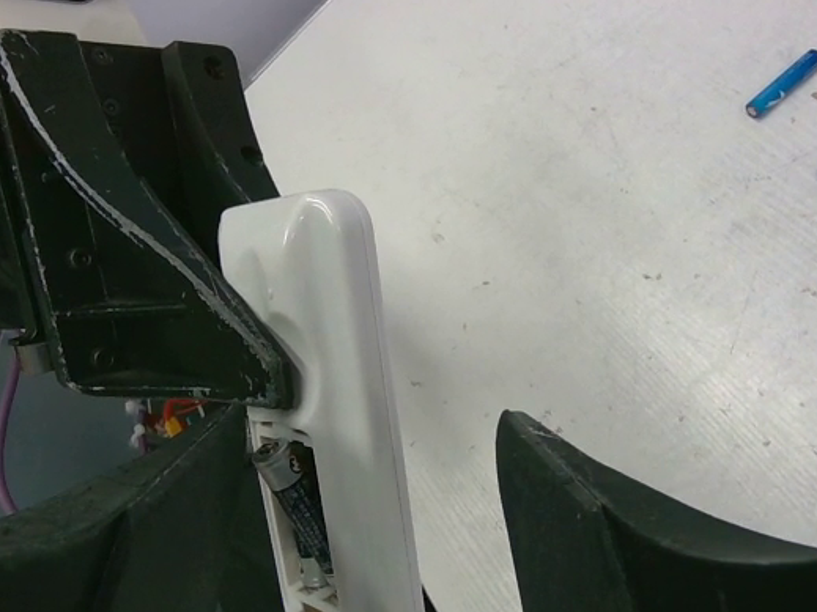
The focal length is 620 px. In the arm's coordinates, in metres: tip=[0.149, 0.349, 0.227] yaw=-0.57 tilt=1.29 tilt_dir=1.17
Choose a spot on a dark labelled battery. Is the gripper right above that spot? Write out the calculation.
Dark labelled battery: pixel (280, 468)
Spot straight below the gripper: (368, 422)
Offset right in the picture: about -0.025 m
Offset up in the picture: about -0.009 m
Picture right, in the arm's axes = (cos(yaw), sin(yaw)) = (cos(-0.57), sin(-0.57)) = (0.842, -0.540)
Picture up, in the arm's axes = (-sin(yaw), cos(yaw)) = (0.540, 0.842)
Move = offset right * picture right + offset up * picture up = -0.025 * (0.842, -0.540) + (-0.009) * (0.540, 0.842) = (-0.026, 0.006) m
Target = tip + move = (0.149, 0.349) + (-0.026, 0.006) = (0.123, 0.355) m
Distance to move = sqrt((-0.026)^2 + 0.006^2) = 0.027 m
Lined up (within 0.02 m)? 0.027 >= 0.02, so no
